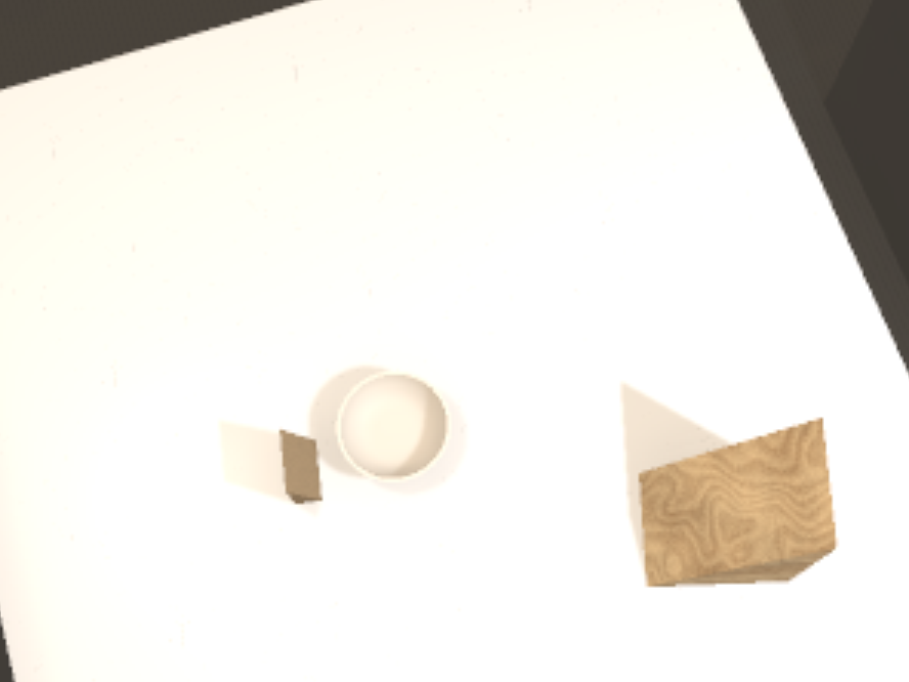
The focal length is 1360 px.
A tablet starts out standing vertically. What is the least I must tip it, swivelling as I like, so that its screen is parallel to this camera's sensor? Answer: Approximately 72 deg
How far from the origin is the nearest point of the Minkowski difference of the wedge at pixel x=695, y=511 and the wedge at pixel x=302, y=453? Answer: Approximately 26 cm
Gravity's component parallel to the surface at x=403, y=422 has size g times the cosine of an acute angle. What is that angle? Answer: Approximately 89 deg
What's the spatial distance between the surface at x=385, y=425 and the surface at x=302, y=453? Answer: Approximately 7 cm
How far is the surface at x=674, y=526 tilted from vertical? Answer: Approximately 34 deg
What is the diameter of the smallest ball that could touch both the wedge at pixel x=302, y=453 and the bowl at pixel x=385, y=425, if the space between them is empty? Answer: Approximately 3 cm
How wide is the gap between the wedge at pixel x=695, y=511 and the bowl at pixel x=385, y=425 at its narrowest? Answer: Approximately 16 cm
